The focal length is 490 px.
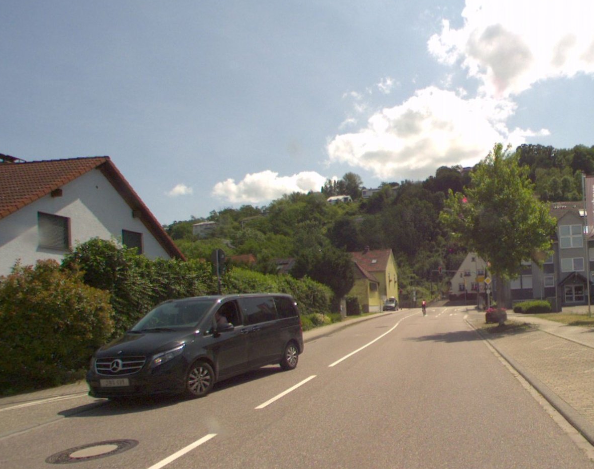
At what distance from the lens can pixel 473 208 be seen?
22.2 meters

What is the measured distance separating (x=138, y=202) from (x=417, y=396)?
20.5m

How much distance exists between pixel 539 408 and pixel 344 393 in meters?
3.27

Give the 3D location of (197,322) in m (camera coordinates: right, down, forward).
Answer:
(-1.95, 1.88, 11.21)

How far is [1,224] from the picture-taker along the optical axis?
19.8 metres

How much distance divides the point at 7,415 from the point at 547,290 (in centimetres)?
5077

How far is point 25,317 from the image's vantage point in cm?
1275

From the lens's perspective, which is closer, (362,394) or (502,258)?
(362,394)

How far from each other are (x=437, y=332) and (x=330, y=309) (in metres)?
19.0

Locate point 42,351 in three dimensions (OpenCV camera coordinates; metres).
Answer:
(-5.44, 2.72, 12.81)

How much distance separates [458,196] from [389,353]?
9.61m

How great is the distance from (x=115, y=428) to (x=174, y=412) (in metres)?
0.78

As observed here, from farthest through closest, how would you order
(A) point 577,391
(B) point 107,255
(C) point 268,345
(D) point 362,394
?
(B) point 107,255, (C) point 268,345, (D) point 362,394, (A) point 577,391

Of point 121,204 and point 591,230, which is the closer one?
point 591,230

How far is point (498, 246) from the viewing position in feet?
64.7

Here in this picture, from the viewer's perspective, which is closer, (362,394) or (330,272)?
(362,394)

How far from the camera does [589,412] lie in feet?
16.6

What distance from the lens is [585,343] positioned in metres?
11.3

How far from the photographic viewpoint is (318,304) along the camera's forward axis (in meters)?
34.7

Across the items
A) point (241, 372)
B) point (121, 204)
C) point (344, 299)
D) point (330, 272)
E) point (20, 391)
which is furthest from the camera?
point (344, 299)

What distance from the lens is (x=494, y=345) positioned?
13834 mm

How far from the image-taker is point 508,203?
21.3 m

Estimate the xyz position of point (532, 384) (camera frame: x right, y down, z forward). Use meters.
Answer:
(4.00, 2.52, 7.43)
